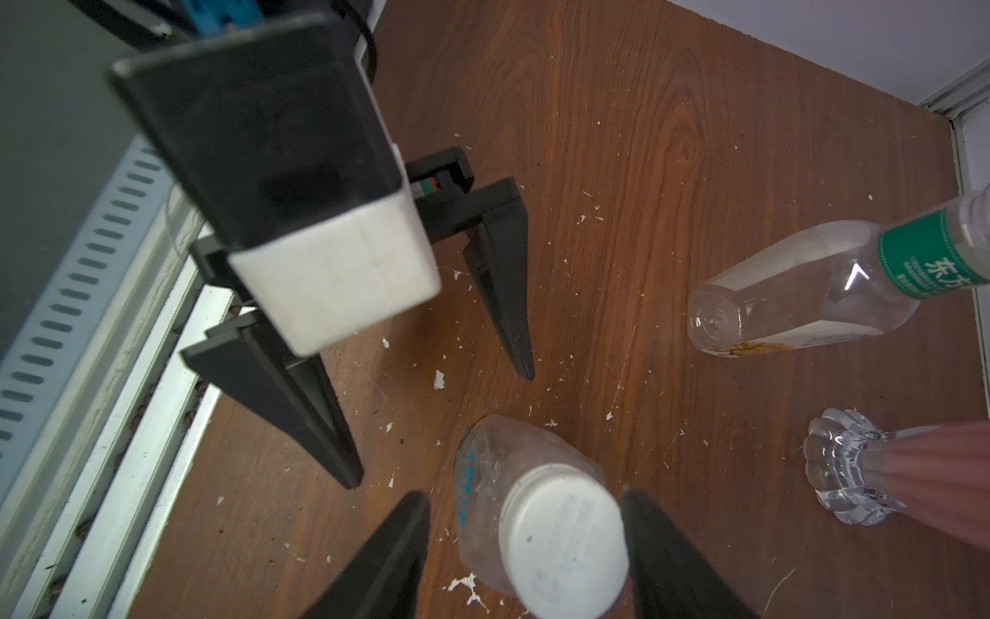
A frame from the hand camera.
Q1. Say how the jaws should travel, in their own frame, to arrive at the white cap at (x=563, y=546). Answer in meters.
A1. 0.016 to the right; 0.024 down; 0.005 forward

